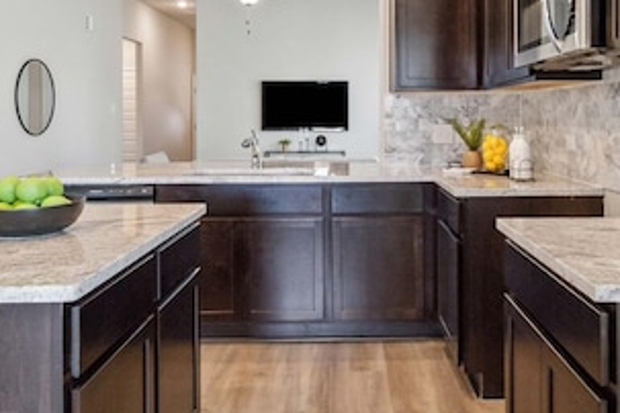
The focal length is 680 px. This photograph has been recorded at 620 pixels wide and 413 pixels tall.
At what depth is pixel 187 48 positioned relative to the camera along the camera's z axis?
11.7 m

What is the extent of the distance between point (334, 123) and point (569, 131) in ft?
16.7

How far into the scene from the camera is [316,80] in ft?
26.6

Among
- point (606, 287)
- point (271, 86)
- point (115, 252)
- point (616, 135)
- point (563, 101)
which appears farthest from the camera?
point (271, 86)

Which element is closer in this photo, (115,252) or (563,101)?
(115,252)

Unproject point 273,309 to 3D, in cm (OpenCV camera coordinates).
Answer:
(-19, 53, 369)

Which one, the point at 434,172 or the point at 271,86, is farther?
the point at 271,86

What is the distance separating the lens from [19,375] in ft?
4.57

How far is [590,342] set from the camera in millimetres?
1337

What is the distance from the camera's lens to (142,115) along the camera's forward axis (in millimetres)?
9532

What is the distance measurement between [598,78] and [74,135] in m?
5.83

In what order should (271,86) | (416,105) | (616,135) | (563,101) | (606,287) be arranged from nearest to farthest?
1. (606,287)
2. (616,135)
3. (563,101)
4. (416,105)
5. (271,86)

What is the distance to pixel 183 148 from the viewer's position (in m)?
11.2

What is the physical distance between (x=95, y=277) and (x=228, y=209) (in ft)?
7.12

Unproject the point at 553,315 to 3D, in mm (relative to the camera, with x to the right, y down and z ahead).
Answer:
(554, 244, 1555)

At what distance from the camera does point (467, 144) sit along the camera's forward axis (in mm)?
3749

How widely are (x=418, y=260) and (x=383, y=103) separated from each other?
107 cm

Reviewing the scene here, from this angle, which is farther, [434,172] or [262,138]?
[262,138]

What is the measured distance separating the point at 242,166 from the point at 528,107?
1827 mm

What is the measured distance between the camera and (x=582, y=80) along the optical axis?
2.76 m

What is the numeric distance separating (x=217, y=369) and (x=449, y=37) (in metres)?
2.12

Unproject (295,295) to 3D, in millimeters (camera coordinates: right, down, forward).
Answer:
(-69, 458, 3676)

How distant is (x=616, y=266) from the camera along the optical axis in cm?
139
